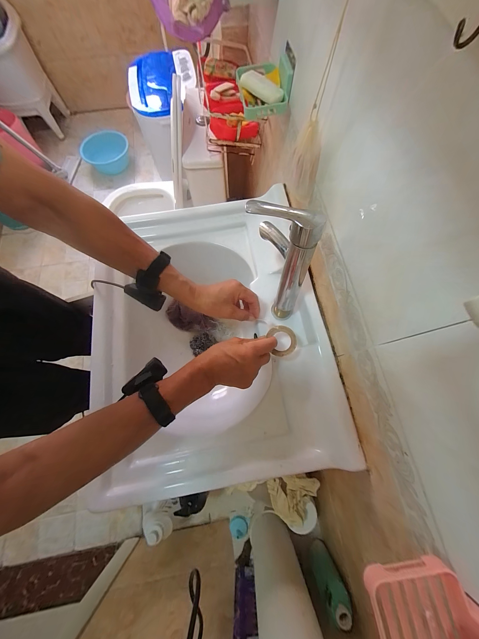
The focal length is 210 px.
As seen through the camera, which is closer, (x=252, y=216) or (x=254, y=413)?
(x=254, y=413)

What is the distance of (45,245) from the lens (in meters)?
1.416

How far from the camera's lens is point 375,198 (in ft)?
0.821

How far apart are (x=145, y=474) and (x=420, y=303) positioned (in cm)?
48.0

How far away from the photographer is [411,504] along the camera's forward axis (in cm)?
26.0

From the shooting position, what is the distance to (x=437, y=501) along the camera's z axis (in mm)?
222

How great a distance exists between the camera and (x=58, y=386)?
0.589 m

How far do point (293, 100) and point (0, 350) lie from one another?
86.8 centimetres

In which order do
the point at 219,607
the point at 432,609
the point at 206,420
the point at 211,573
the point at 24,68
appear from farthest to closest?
the point at 24,68 > the point at 211,573 > the point at 219,607 > the point at 206,420 > the point at 432,609

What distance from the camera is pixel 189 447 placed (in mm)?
401

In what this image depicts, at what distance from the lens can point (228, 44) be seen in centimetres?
65.0

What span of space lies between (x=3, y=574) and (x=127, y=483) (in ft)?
4.309

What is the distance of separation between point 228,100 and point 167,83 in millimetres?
794

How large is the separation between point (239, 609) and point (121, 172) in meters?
2.480

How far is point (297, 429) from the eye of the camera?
0.397 meters

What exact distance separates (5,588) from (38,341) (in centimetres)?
126.2

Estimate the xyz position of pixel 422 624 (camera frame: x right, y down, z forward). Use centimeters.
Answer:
(17.6, 29.4, 20.3)

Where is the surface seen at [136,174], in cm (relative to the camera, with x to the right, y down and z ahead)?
(-84.7, -119.1, 172.8)

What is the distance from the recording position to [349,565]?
494mm

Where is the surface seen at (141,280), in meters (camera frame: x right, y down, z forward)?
(-0.171, -0.069, 0.368)

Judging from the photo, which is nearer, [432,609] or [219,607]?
[432,609]

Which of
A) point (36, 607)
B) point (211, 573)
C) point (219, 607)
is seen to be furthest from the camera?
point (36, 607)

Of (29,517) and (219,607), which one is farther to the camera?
(219,607)
